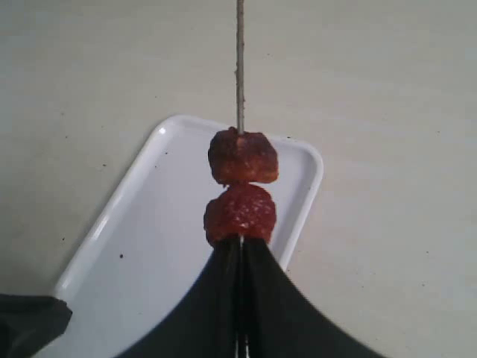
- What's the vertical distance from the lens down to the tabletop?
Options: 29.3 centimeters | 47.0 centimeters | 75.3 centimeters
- 29.3 centimeters
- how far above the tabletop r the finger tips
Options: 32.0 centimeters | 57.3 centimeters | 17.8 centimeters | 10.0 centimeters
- 17.8 centimeters
